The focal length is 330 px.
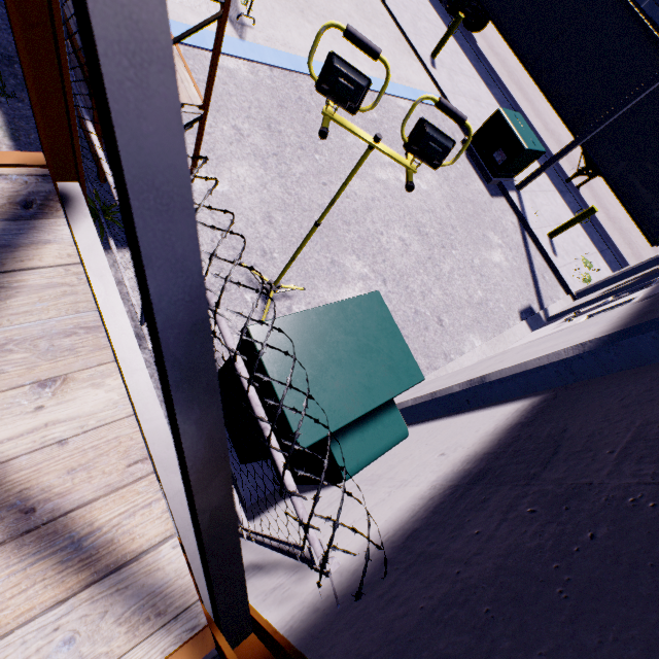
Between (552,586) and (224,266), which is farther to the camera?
(224,266)

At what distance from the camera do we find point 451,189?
7.92 meters

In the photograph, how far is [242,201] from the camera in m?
4.65

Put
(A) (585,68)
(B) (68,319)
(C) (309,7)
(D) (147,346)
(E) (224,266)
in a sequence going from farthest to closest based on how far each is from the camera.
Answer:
1. (A) (585,68)
2. (C) (309,7)
3. (E) (224,266)
4. (D) (147,346)
5. (B) (68,319)

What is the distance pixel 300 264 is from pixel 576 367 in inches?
138

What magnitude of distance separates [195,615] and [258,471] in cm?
229

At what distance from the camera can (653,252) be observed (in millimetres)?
15898

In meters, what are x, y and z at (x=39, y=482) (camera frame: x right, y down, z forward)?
(-0.84, 0.44, 0.95)

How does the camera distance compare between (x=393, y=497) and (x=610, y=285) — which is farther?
(x=610, y=285)

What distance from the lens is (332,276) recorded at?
492 centimetres

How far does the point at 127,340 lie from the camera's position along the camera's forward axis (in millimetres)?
1310

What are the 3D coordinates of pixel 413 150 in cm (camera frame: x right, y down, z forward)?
(61, -131, 241)

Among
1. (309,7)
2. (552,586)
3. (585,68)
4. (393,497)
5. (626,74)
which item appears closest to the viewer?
(552,586)

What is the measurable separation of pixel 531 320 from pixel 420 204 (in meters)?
3.51

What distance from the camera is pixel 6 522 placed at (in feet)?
2.92

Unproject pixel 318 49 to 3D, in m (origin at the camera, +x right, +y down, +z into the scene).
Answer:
(-0.24, -6.25, 7.36)

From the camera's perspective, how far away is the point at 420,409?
3.11m

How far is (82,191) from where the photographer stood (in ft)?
4.72

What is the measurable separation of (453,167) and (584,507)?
9.21m

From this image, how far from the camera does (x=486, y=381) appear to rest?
2518 millimetres

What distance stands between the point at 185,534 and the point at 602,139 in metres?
15.7

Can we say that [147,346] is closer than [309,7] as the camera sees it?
Yes

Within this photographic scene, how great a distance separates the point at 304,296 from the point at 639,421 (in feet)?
12.2
